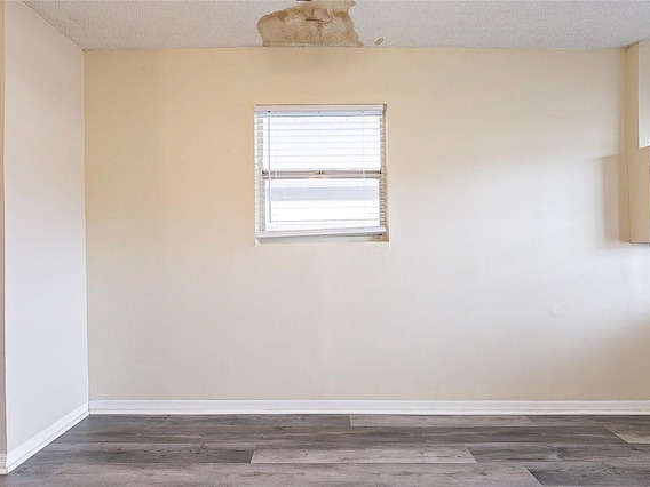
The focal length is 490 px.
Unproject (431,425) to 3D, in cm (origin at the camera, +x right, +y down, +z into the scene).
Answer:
(64, 109, 295)

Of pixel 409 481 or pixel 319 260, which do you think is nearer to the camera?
pixel 409 481

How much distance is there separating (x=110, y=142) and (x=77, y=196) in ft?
1.35

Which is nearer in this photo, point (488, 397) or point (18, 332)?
point (18, 332)

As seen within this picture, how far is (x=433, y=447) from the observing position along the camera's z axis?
8.62 feet

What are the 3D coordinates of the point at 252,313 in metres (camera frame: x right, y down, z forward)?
(-0.47, 0.46, 3.17)

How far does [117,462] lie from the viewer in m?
2.43

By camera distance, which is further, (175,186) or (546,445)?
(175,186)

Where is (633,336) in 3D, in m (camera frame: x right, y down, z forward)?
(1.98, 0.60, 3.21)

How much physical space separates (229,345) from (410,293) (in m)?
1.23

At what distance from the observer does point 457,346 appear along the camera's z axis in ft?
10.5

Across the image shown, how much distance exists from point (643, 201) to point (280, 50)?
2472 millimetres

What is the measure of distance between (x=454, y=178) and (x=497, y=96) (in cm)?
61

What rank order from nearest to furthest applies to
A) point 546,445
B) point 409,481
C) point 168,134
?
point 409,481 < point 546,445 < point 168,134

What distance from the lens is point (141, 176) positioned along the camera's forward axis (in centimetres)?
317

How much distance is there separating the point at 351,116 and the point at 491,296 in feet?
4.92

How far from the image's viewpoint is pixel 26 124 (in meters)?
2.55

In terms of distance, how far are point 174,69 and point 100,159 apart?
30.3 inches

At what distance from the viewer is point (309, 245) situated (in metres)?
3.19

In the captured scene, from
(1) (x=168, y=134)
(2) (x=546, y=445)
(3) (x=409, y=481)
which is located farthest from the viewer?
(1) (x=168, y=134)

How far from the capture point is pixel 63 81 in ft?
9.62

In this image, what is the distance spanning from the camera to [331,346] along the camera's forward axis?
3181 millimetres

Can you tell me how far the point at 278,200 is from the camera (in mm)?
3247
